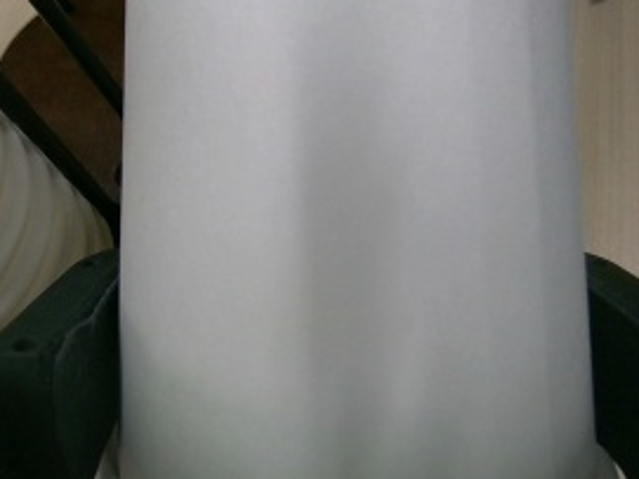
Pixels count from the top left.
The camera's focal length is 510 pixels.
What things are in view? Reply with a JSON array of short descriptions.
["large smooth whitish-grey object", "dark gripper fingers", "thin black bars", "ridged off-white object", "brown surface", "light wood-look surface"]
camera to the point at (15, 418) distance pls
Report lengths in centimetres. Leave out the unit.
6.0
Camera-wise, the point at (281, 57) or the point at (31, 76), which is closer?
point at (281, 57)
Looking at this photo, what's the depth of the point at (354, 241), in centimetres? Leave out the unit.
5.2
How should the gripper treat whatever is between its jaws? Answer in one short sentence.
Hold it with a gentle, steady grip so it doesn't get crushed or slip.
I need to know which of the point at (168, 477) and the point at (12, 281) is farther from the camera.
point at (12, 281)
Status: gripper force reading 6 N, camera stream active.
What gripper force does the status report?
6 N
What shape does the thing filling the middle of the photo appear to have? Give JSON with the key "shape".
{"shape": "roughly rectangular outline with nearly straight sides"}
